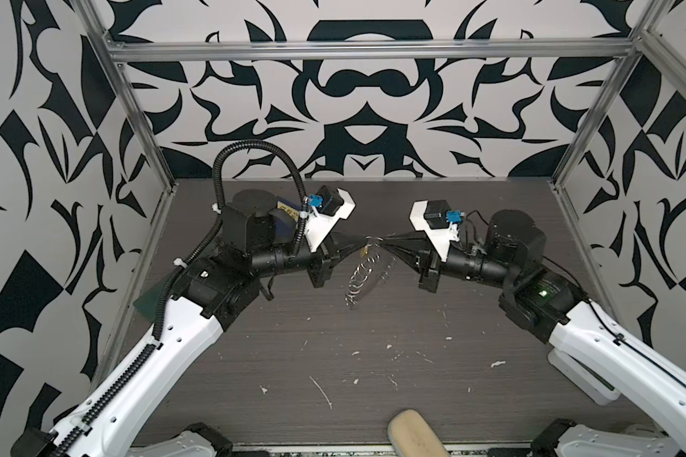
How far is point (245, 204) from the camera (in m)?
0.516
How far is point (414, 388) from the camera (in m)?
0.856
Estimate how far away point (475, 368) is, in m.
0.880
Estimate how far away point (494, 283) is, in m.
0.585
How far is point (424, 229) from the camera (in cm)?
55.8
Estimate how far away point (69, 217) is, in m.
0.849
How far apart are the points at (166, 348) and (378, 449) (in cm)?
51.6
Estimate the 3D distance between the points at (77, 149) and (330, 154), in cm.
61.6
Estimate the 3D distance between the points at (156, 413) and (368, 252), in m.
0.356
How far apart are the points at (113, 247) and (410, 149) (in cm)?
81.8
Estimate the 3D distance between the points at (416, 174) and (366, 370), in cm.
62.5
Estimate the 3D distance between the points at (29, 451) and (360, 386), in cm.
58.8
